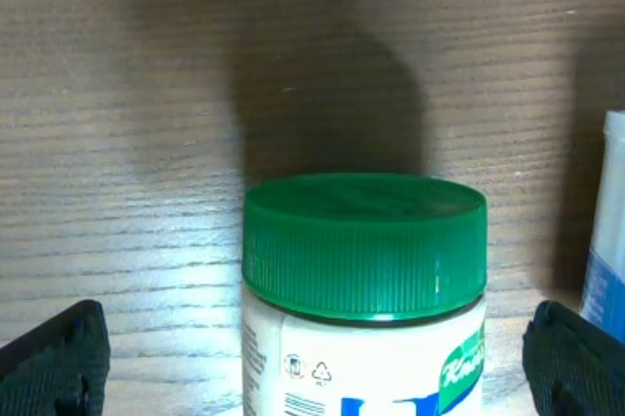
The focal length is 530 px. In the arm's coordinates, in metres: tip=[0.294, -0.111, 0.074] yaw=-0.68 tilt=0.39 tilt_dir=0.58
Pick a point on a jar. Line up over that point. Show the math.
Jar: pixel (366, 242)
Going straight down, the gripper lands at: (302, 282)
Error right in the picture ≈ 0.014 m
Error up in the picture ≈ 0.009 m
Picture right, in the arm's axes = (cos(yaw), sin(yaw)) = (cos(-0.68), sin(-0.68)) = (0.778, -0.629)
Picture up, in the arm's axes = (-sin(yaw), cos(yaw)) = (0.629, 0.778)
Move = error right × picture right + error up × picture up = 0.014 × (0.778, -0.629) + 0.009 × (0.629, 0.778) = (0.017, -0.002) m
Goal = tip + move = (0.294, -0.111) + (0.017, -0.002) = (0.311, -0.113) m
Length of the move = √(0.017² + (-0.002)²) = 0.017 m
Lined up before moving (within 0.02 m)? 0.017 < 0.02, so yes
